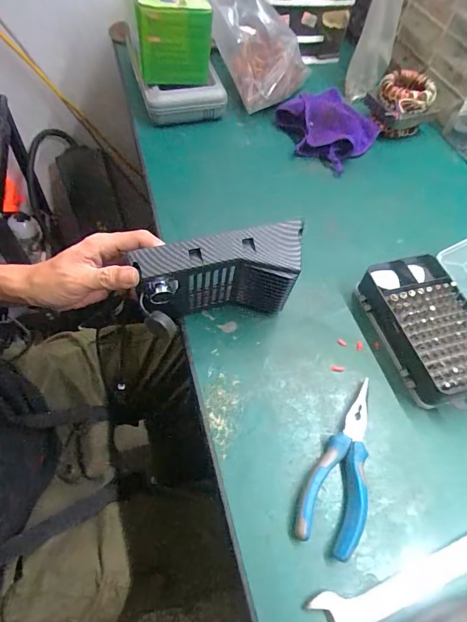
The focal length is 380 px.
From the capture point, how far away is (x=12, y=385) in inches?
21.05

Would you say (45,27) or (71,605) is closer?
(71,605)

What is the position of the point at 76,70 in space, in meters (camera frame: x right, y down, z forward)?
(-0.337, -0.518, 0.805)

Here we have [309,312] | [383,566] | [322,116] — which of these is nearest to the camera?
[383,566]

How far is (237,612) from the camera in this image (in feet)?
2.870

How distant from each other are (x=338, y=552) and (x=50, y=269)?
0.337 meters

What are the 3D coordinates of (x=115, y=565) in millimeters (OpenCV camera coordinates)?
(-147, 317, 467)

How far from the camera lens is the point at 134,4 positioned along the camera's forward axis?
1.635 feet

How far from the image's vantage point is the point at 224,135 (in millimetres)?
619

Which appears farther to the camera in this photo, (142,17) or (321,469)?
(142,17)

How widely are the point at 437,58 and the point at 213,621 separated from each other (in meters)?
1.259

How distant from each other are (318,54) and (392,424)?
770mm

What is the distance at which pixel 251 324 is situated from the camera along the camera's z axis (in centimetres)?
41.2

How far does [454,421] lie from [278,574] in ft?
0.711

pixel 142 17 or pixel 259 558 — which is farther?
pixel 142 17

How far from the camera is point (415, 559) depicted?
0.306 m

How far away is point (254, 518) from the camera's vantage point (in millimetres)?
318

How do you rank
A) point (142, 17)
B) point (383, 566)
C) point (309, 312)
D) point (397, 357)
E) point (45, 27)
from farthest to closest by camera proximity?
point (45, 27) → point (142, 17) → point (309, 312) → point (397, 357) → point (383, 566)

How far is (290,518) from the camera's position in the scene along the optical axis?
31.8cm

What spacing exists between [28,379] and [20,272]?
26.8cm

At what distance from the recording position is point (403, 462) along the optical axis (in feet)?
1.138

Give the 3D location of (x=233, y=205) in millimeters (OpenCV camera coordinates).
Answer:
(-1, -211, 748)

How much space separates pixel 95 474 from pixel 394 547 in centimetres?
41.2
